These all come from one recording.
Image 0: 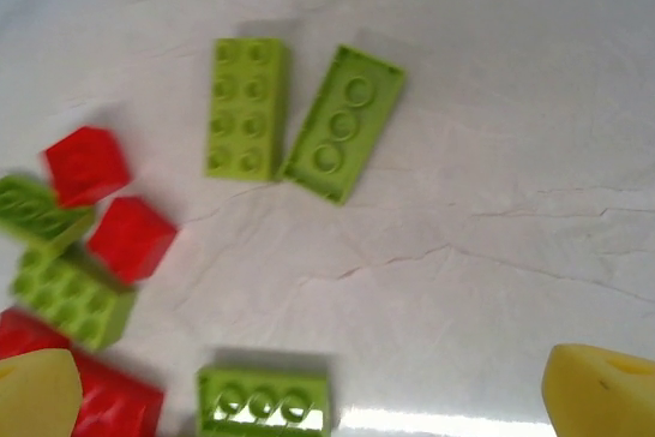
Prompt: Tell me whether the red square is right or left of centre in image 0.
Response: Left.

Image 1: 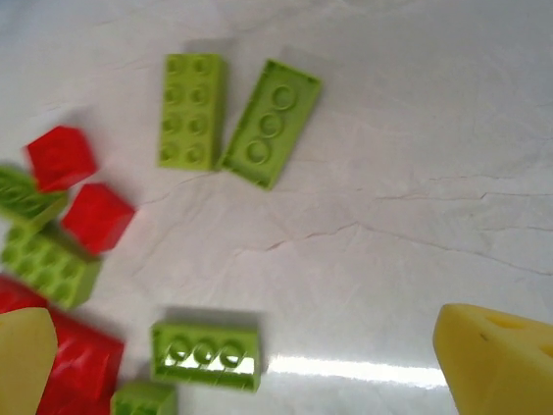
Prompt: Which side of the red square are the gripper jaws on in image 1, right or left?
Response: Right.

